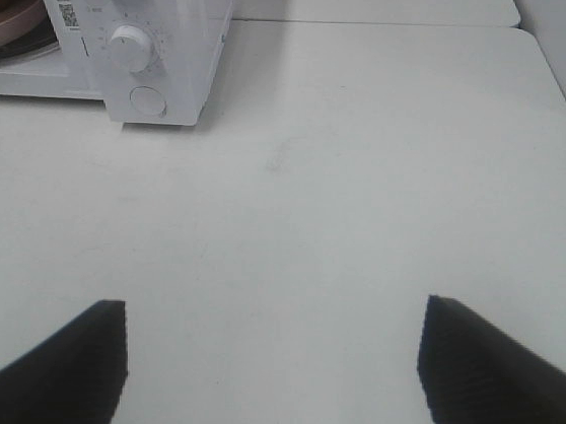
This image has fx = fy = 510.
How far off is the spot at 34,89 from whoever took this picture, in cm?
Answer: about 54.4 centimeters
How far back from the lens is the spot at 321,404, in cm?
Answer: about 35.6 centimeters
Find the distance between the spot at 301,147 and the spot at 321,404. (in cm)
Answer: about 26.6 centimeters
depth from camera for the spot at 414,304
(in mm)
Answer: about 407 millimeters
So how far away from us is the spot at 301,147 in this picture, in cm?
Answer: about 53.0 centimeters
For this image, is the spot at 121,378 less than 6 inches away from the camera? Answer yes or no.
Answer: yes
